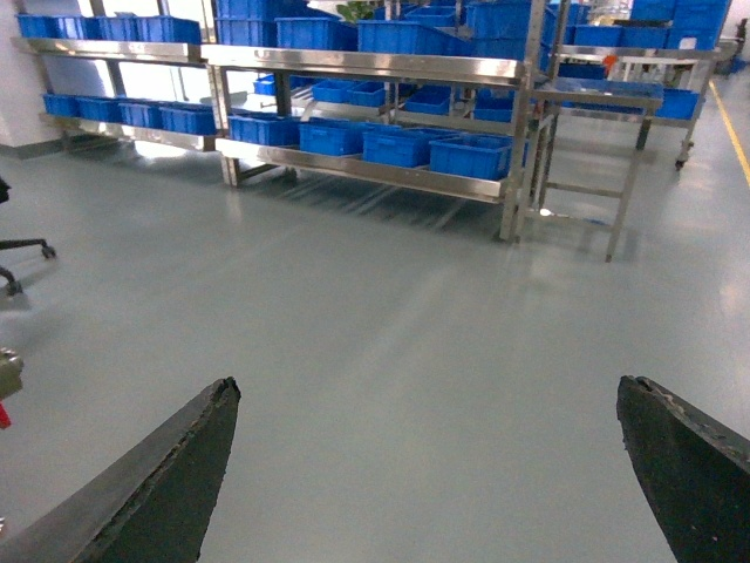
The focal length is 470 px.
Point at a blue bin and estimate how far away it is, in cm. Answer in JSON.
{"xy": [481, 157], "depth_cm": 227.5}
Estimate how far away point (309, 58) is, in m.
2.437
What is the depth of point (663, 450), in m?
0.085
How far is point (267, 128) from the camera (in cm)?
275.2
